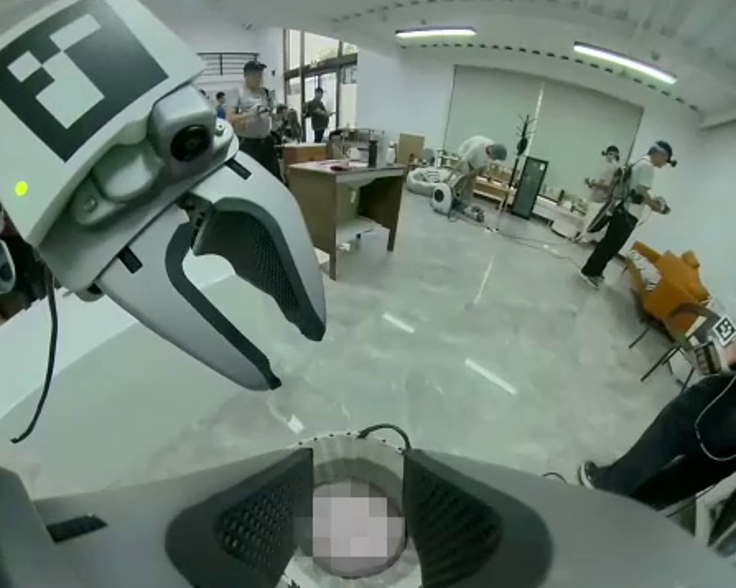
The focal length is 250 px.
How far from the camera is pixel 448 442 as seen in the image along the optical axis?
941 millimetres

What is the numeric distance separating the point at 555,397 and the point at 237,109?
11.848 feet

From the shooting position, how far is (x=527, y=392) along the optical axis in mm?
1169

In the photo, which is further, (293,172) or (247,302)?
(293,172)

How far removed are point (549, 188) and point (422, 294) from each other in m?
4.341

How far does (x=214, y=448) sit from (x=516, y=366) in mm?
1648

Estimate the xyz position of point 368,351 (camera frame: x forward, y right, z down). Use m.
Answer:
(1.335, 0.001, 0.320)

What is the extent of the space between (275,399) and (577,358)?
1946 mm

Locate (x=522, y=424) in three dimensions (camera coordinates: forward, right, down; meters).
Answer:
(1.013, 0.784, 0.627)

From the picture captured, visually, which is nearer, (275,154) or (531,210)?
(275,154)

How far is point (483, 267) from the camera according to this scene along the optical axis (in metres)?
2.303

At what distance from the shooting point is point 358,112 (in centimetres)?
553.8

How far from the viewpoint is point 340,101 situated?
5.604 meters

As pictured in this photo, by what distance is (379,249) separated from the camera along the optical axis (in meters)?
2.396

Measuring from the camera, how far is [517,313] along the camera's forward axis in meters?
1.747

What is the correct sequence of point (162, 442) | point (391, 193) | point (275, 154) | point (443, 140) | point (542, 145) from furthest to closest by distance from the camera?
1. point (443, 140)
2. point (542, 145)
3. point (275, 154)
4. point (391, 193)
5. point (162, 442)

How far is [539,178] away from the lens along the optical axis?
3.706 m

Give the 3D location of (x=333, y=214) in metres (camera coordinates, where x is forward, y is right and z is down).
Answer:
(1.602, -0.225, -0.527)

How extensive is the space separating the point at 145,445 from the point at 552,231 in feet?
17.982

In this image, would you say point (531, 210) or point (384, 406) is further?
point (531, 210)

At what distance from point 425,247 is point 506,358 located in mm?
1465

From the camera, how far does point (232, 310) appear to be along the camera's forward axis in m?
0.900

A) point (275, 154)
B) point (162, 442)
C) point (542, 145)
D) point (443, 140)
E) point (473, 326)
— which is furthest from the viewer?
point (443, 140)
